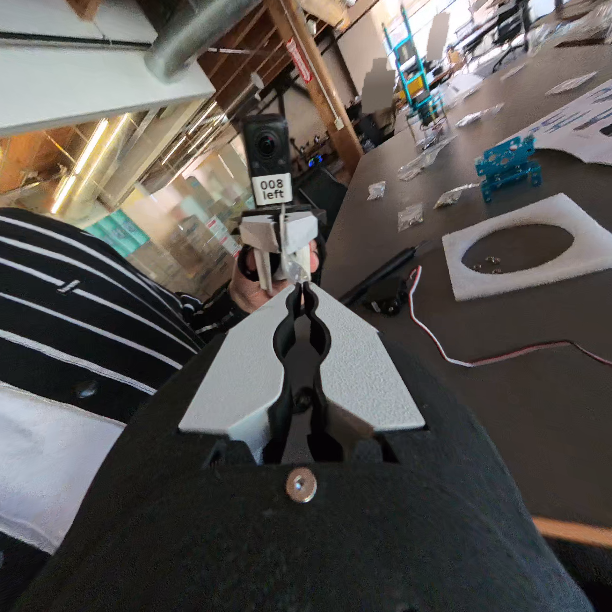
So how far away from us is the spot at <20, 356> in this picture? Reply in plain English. Depth: 207 millimetres.
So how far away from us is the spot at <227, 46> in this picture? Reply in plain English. Depth: 4764 millimetres.
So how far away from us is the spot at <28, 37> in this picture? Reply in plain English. Depth: 1885 millimetres.
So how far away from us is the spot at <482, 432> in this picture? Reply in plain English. Depth: 63 millimetres.
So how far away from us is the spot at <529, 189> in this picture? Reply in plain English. Depth: 321 millimetres.
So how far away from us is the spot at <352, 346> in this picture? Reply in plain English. Depth: 89 millimetres.
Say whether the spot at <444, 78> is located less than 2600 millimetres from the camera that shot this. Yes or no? no
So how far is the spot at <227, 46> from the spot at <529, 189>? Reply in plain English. They're about 6681 millimetres apart.
